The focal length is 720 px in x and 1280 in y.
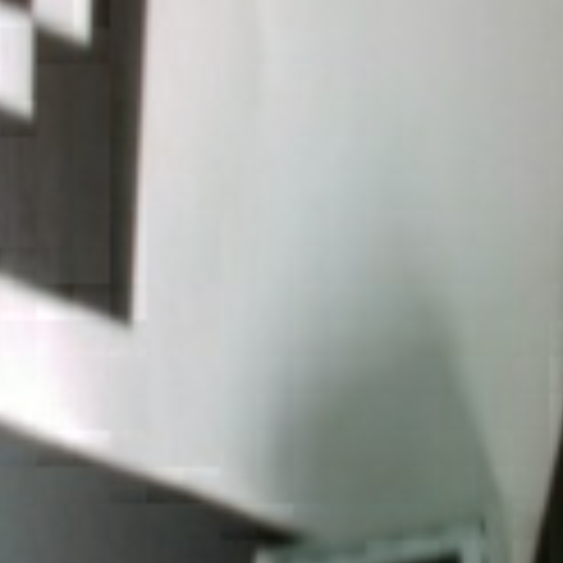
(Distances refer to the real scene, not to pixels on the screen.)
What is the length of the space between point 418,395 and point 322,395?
1.1cm

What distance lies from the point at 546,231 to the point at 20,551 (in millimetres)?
70

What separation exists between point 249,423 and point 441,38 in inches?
1.34

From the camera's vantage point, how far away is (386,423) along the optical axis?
84mm

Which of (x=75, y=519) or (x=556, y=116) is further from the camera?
(x=75, y=519)

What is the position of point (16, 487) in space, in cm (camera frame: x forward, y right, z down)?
(9.6, -3.3, 1.5)

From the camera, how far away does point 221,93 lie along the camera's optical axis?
8.1cm

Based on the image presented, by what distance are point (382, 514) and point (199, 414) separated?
0.023m

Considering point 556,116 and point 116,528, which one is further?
point 116,528

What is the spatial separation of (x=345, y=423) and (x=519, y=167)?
0.086 ft

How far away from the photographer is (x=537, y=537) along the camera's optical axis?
3.32 inches

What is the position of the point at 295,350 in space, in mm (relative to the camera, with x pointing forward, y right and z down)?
(85, 2, 5)

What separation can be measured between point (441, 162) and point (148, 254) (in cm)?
3.4

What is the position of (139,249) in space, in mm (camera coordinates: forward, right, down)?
(86, -16, -2)

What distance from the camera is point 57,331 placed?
3.55 inches

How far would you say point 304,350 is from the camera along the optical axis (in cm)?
8.5

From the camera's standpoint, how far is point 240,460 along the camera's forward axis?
8.9 centimetres

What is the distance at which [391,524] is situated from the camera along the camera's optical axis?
0.285 ft

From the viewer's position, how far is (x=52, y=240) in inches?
3.46

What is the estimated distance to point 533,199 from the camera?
0.076m
